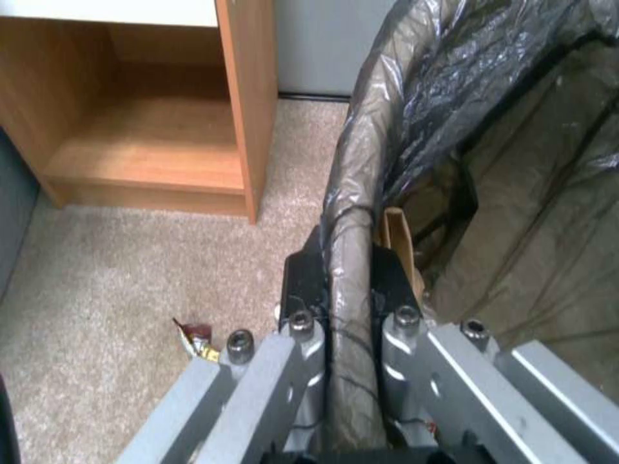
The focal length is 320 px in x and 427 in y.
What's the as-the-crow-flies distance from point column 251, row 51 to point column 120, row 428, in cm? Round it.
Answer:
Around 45 cm
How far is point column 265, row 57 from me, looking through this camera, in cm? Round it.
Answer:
Around 59 cm
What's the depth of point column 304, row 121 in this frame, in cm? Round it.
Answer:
Around 77 cm
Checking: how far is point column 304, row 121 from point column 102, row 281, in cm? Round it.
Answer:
Around 49 cm
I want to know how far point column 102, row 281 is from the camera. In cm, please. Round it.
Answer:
Around 57 cm
